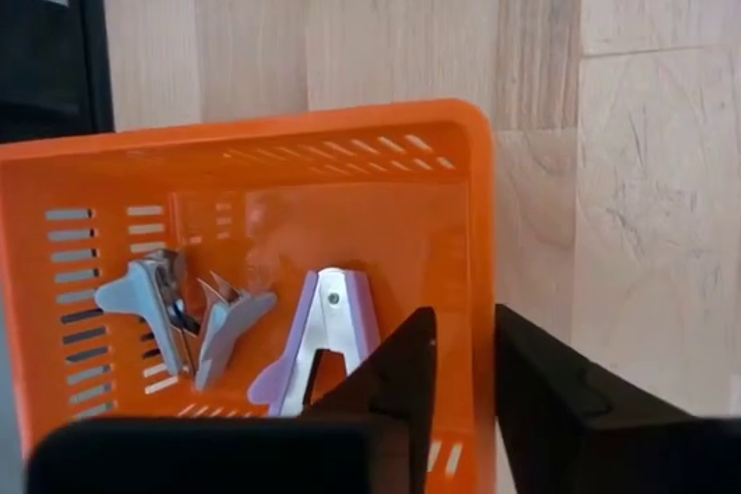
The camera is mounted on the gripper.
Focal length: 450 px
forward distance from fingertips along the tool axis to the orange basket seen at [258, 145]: 15 millimeters
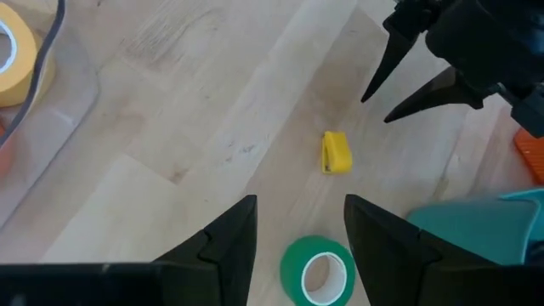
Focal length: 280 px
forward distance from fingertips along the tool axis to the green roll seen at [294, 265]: 84 millimeters
